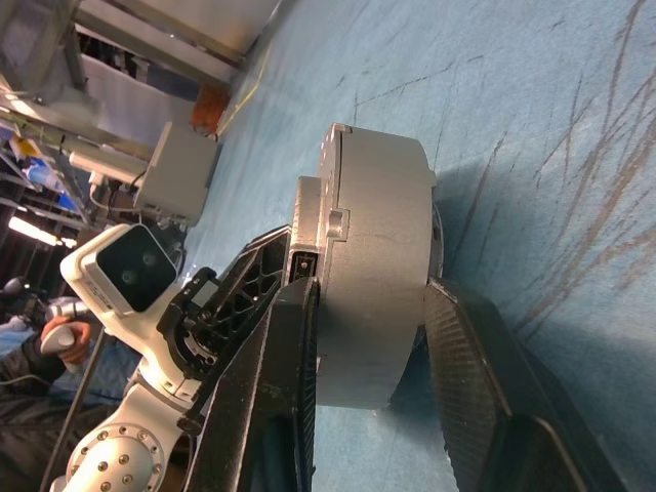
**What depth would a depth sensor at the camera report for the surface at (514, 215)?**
12.6 centimetres

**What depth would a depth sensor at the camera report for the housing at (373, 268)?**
9.7 centimetres

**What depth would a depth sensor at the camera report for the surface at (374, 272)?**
9.7 centimetres

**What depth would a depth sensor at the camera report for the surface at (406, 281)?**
9.7 centimetres

